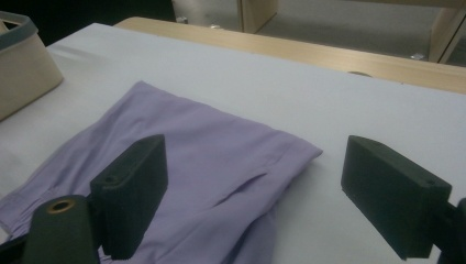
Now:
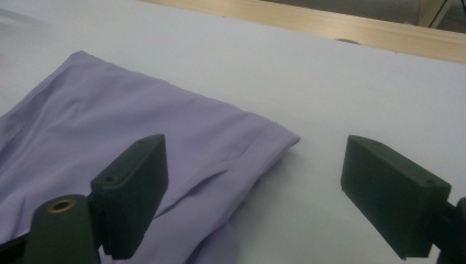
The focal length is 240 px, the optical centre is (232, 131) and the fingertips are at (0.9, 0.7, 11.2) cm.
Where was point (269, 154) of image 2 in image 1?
[299, 162]
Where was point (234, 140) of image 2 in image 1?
[270, 151]
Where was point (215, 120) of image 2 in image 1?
[252, 136]
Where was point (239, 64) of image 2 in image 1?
[267, 92]
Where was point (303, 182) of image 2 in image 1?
[326, 187]
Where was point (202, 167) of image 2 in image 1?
[246, 171]
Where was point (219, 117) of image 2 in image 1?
[254, 134]
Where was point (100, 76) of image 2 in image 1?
[157, 100]
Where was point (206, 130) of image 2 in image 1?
[244, 144]
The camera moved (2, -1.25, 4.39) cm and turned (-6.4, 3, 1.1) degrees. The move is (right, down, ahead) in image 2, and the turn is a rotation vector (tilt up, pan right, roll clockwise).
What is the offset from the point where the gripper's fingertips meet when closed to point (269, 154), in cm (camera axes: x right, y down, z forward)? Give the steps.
Match in image 1: (299, 162)
Lens distortion: small
Corrected for the turn = (299, 162) rotated by (6.4, -3, -1.1) degrees = (285, 134)
Shift in y = 134 - 154 = -20 px
Pixels from centre = 134 - 131 = 3 px
Depth = (focal length · move down - pixels from centre · move ahead) / shift = (240 · (-1.25) - 3 · 4.39) / (-20) = (-300 - 13.17) / (-20) = -313.17 / (-20) = 15.7 cm
Right of the camera = (x - centre x) · depth / focal length = (269 - 232) · 15.7 / 240 = 2.4 cm
Down from the camera = (y - centre y) · depth / focal length = (154 - 131) · 15.7 / 240 = 1.5 cm
From the fingertips = (right, down, depth) - fingertips = (2.4, 1.5, 15.7) - (0.9, 0.7, 11.2) = (1.5, 0.8, 4.5) cm
Would the fingertips close on that exact spot? no
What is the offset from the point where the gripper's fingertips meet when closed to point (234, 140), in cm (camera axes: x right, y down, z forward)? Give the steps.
Match in image 1: (270, 151)
Lens distortion: small
Corrected for the turn = (270, 151) rotated by (6.4, -3, -1.1) degrees = (257, 123)
Shift in x = 257 - 234 = 23 px
Pixels from centre = 257 - 232 = 25 px
Depth = (focal length · move right - pixels from centre · move ahead) / shift = (240 · 2 - 25 · 4.39) / 23 = (480 - 109.75) / 23 = 370.25 / 23 = 16.1 cm
Right of the camera = (x - centre x) · depth / focal length = (234 - 232) · 16.1 / 240 = 0.1 cm
Down from the camera = (y - centre y) · depth / focal length = (140 - 131) · 16.1 / 240 = 0.6 cm
From the fingertips = (right, down, depth) - fingertips = (0.1, 0.6, 16.1) - (0.9, 0.7, 11.2) = (-0.8, -0.1, 4.9) cm
Would the fingertips close on that exact spot? no
